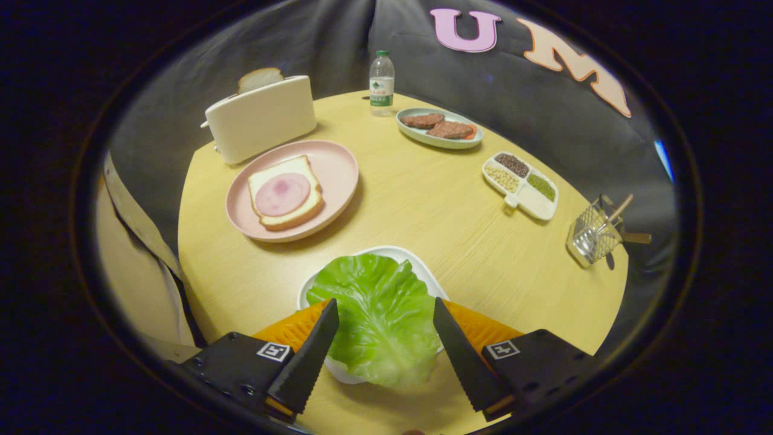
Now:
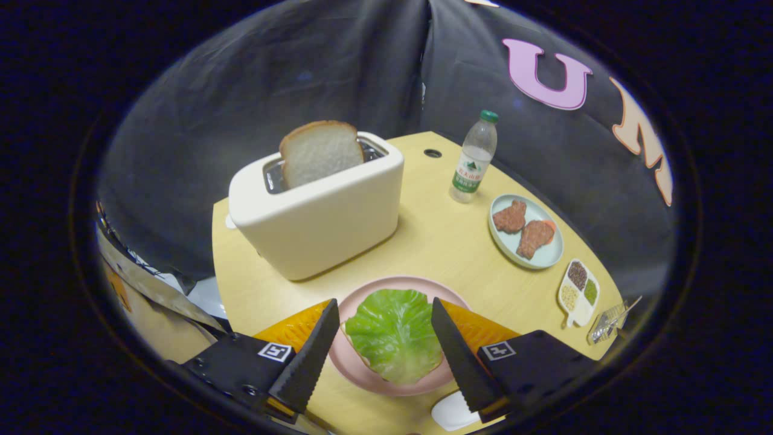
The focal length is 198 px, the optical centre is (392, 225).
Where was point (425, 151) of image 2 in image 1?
[362, 98]
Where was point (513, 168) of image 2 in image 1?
[447, 104]
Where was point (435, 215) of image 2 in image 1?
[353, 125]
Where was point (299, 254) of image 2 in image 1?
[240, 136]
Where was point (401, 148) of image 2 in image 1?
[344, 99]
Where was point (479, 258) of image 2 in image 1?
[385, 144]
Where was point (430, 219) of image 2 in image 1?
[348, 127]
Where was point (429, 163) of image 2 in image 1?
[362, 102]
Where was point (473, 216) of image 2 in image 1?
[388, 124]
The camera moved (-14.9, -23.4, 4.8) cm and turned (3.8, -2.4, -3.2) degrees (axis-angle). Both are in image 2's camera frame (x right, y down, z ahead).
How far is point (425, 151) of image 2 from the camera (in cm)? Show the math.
In image 1: (362, 98)
Lens distortion: too large to triangulate
Depth by eye ~ 56.6 cm
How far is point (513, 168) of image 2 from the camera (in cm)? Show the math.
In image 1: (447, 104)
Lens distortion: too large to triangulate
Depth by eye ~ 55.2 cm
